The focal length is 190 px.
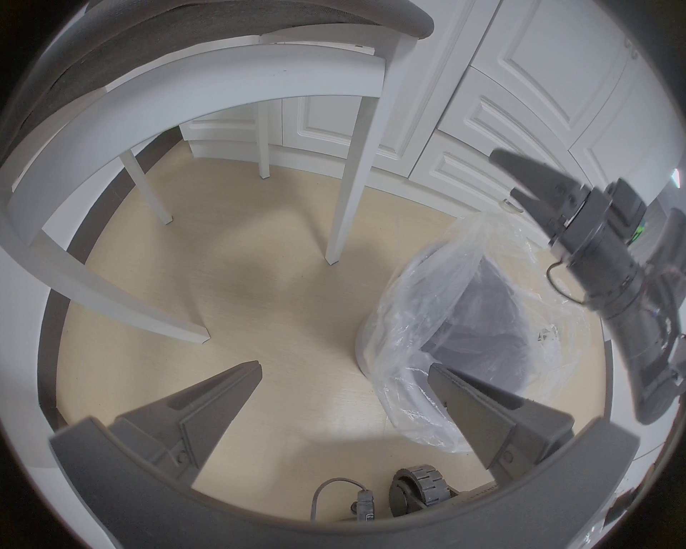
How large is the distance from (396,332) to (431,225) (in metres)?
0.535

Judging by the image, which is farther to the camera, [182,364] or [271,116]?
[271,116]

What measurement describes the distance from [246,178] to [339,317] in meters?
0.522

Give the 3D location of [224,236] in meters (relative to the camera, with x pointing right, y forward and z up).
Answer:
(-0.302, 0.417, 0.098)

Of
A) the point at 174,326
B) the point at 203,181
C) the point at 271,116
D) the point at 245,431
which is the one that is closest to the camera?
the point at 174,326

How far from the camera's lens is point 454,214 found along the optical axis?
61.2 centimetres

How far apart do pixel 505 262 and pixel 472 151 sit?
474 mm

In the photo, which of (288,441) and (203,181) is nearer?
(288,441)

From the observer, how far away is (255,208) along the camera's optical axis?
0.469 metres

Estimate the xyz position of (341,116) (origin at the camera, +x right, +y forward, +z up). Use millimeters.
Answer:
(-5, 387, 411)

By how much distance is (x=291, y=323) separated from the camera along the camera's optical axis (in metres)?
0.367

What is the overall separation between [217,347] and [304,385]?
191 mm

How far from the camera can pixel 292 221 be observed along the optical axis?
0.473m

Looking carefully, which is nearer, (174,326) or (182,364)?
(174,326)

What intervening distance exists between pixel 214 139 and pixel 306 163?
0.336 m

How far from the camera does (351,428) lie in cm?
30.0

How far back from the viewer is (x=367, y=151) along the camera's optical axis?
190 mm

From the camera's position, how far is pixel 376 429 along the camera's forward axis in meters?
0.304

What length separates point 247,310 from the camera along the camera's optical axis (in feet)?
1.179

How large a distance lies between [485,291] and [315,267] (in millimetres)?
343

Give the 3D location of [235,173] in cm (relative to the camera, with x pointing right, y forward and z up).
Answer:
(-35.6, 51.5, 33.8)

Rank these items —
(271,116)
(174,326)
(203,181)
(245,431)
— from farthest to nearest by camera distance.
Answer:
(203,181), (271,116), (245,431), (174,326)

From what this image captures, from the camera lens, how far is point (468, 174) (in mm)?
454
